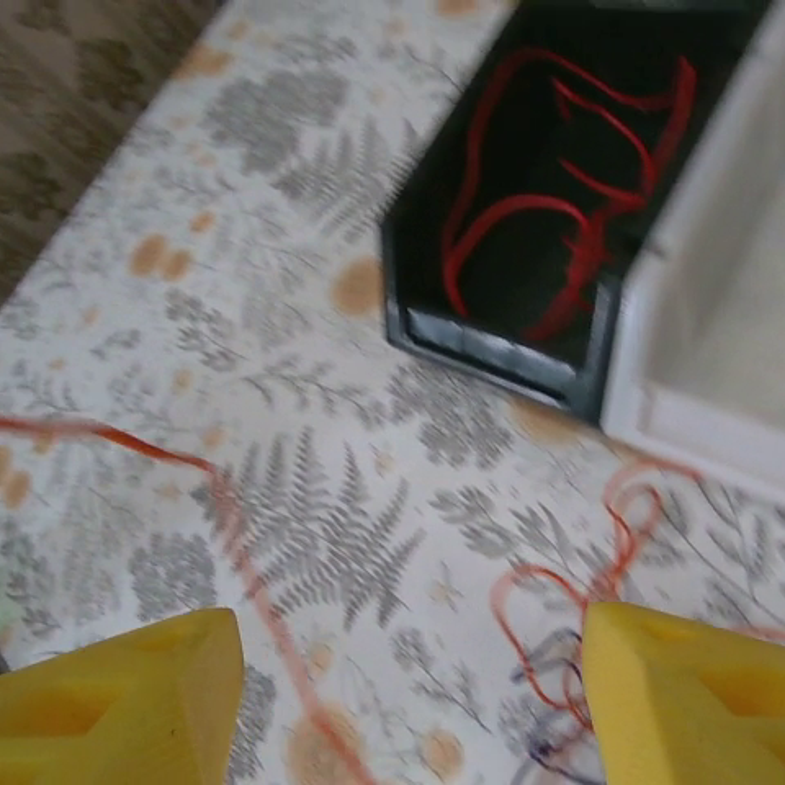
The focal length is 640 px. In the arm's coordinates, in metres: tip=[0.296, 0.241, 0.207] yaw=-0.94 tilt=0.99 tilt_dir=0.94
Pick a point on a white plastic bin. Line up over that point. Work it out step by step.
White plastic bin: at (767, 360)
Going straight down, the gripper lands at: (623, 687)
Error right in the image ≈ 0.081 m
Error up in the image ≈ 0.121 m
Image right, in the arm's axes = (cos(yaw), sin(yaw)) = (cos(-0.94), sin(-0.94)) = (0.590, -0.808)
Image up, in the arm's axes = (-sin(yaw), cos(yaw)) = (0.808, 0.590)
Move = error right * image right + error up * image up = 0.081 * (0.590, -0.808) + 0.121 * (0.808, 0.590) = (0.146, 0.006) m
Target = tip + move = (0.296, 0.241) + (0.146, 0.006) = (0.442, 0.247) m
Length of the move = sqrt(0.146^2 + 0.006^2) = 0.146 m
Lined up before moving (within 0.02 m)? 0.146 >= 0.02, so no
